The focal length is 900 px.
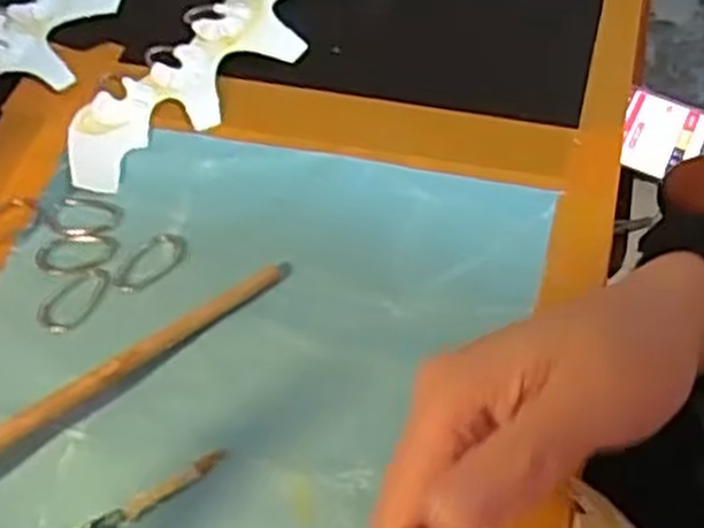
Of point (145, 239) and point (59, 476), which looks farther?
point (145, 239)

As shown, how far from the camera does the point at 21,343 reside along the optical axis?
428mm

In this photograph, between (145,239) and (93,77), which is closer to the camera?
(145,239)

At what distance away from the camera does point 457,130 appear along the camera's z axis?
0.467 metres

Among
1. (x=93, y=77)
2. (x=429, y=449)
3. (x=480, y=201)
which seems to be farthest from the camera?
(x=93, y=77)

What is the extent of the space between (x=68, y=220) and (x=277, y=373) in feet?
0.445

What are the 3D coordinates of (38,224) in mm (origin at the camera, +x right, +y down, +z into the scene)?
(-147, -19, 463)

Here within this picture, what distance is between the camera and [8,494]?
39.2cm

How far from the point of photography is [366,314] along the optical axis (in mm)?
417

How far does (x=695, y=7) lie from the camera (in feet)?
3.692

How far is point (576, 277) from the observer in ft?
1.356

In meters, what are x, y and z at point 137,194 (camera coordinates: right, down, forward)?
(-0.103, -0.034, 0.466)

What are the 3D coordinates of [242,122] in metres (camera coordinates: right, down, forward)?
(-0.056, -0.075, 0.489)

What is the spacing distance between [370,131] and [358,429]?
16.4 centimetres

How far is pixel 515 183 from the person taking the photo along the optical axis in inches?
17.68

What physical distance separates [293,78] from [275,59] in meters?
0.015

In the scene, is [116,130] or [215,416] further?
[116,130]

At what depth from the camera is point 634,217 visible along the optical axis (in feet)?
2.189

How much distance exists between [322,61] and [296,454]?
23.5 centimetres

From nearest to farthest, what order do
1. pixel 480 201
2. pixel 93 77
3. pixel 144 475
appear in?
pixel 144 475
pixel 480 201
pixel 93 77

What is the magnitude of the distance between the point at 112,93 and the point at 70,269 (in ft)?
0.355

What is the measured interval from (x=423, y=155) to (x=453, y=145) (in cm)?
1.7

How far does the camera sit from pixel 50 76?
51.2 cm
